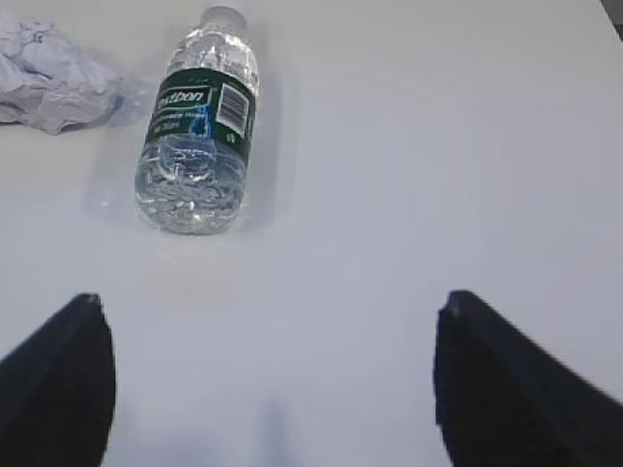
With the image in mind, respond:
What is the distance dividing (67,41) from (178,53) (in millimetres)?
76

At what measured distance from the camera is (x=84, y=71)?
0.400 meters

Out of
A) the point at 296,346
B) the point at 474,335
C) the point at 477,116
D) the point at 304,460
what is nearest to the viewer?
the point at 474,335

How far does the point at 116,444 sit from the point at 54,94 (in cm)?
20.6

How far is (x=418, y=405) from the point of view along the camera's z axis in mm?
347

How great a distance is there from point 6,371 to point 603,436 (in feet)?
0.242

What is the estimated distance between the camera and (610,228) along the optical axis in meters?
0.416

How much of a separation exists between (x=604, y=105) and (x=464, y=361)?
42.9cm

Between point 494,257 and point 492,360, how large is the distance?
0.314 metres

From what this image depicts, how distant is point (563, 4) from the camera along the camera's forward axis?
54.2 centimetres

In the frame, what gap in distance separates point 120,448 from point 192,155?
0.490ft

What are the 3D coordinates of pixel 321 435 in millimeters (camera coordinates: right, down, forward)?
(4, 97, 335)

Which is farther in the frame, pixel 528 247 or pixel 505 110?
pixel 505 110

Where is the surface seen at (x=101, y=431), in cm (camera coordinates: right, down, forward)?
(-3.5, 3.2, 11.2)

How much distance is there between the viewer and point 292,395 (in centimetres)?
34.5

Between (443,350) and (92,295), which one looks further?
(92,295)

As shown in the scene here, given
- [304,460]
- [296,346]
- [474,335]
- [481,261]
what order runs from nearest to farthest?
1. [474,335]
2. [304,460]
3. [296,346]
4. [481,261]

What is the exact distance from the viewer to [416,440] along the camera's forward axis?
337 millimetres

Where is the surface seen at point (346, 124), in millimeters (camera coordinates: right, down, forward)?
(24, -75, 451)

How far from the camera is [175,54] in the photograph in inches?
16.06

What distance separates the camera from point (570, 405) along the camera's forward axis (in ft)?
0.278

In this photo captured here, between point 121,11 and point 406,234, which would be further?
point 121,11

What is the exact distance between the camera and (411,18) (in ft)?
1.710
